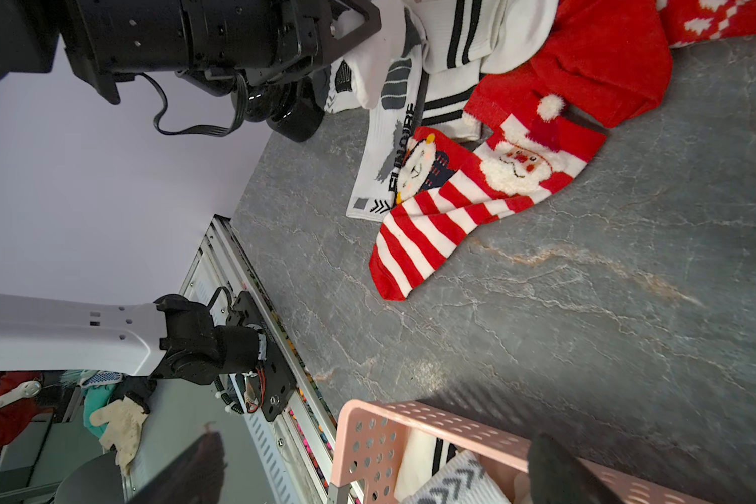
As viewed by the camera, the white sock at 515,50 sits, relative to the gripper fingers, on the right.
Keeping the gripper fixed, to line up with it the striped Santa sock at 488,183 would have to be pushed in this view to the left.
the on-screen vertical direction for getting the striped Santa sock at 488,183 to the white sock at 515,50 is up
